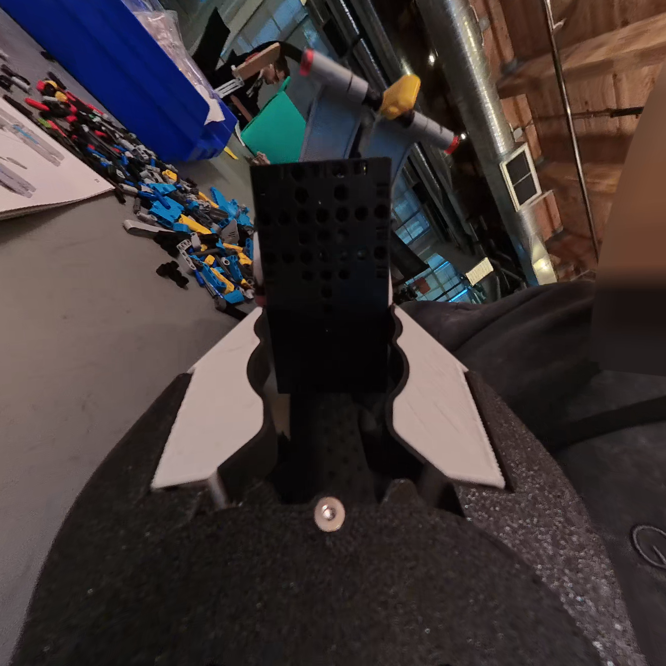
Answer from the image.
Input: What is the direct line distance between the yellow connector at pixel (400, 95) and the instruction booklet at pixel (33, 169)? (Unit: cm)
Output: around 25.0 cm
Input: am i right that the yellow connector at pixel (400, 95) is further from camera than the grey table at pixel (71, 324)
Output: no
Input: Report the depth value at the surface at (250, 406). (Unit: cm)
Output: around 7.8 cm
Input: What's the front-to-back distance from the grey axle at pixel (345, 77) to the surface at (246, 199), relative to the camera? (Unit: cm)
Output: around 54.2 cm
